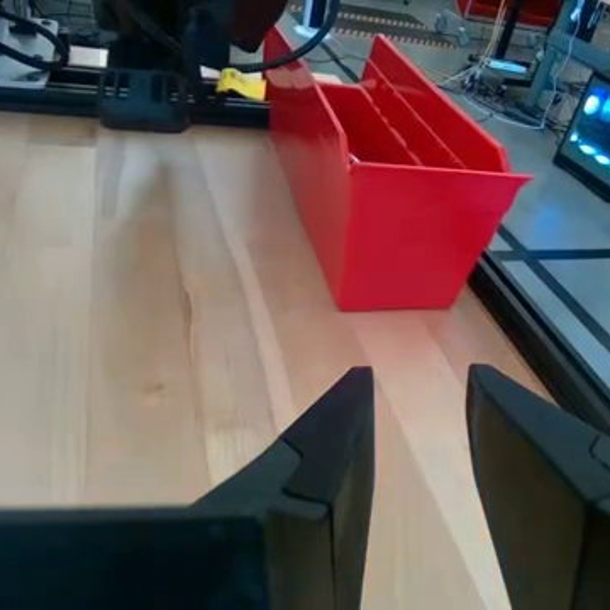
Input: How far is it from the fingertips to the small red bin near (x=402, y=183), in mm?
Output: 188
